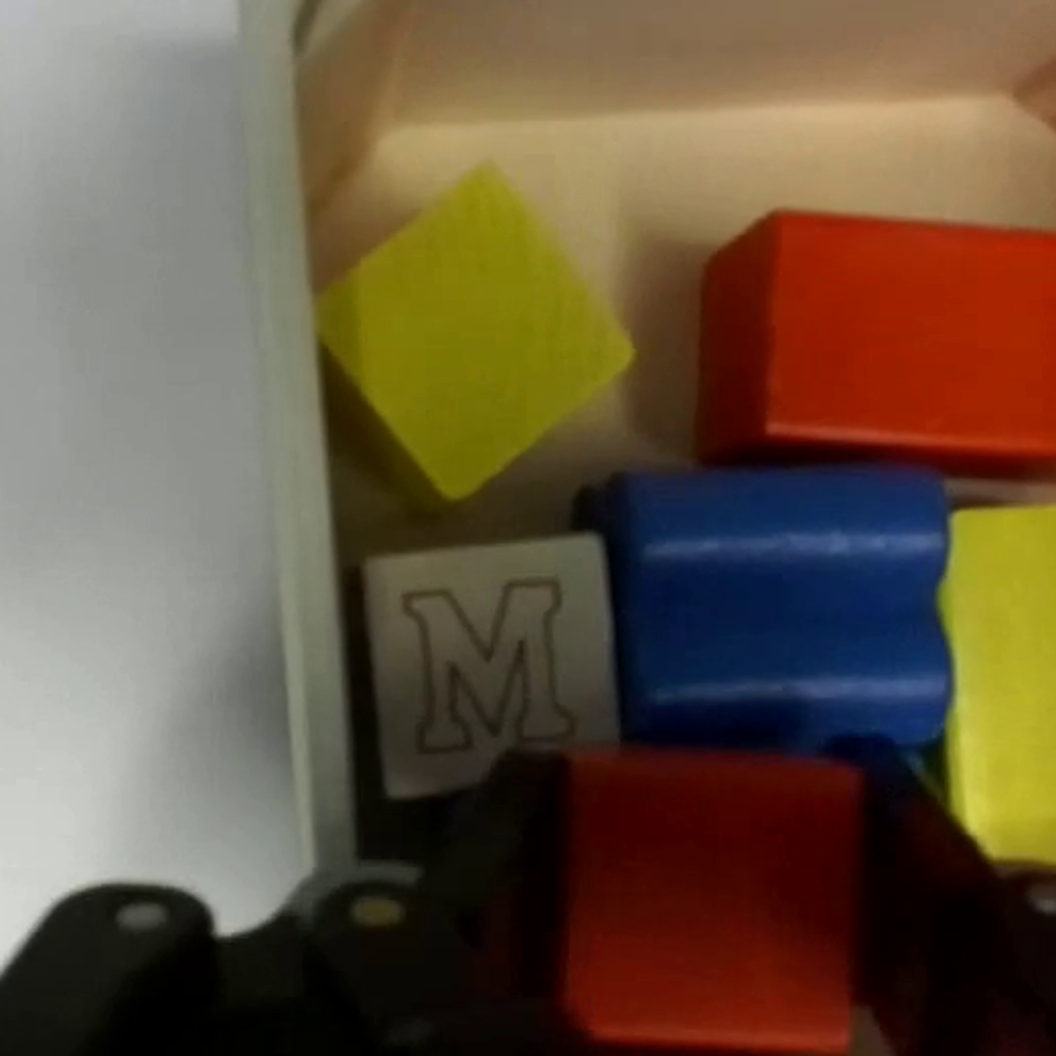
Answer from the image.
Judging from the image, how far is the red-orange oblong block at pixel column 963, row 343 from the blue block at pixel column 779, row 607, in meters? 0.042 m
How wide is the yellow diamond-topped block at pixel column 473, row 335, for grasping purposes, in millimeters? 36 mm
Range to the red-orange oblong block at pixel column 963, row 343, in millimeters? 190 mm
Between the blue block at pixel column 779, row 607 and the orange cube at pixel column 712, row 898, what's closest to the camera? The orange cube
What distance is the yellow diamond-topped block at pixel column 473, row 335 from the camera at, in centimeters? 19.0 cm
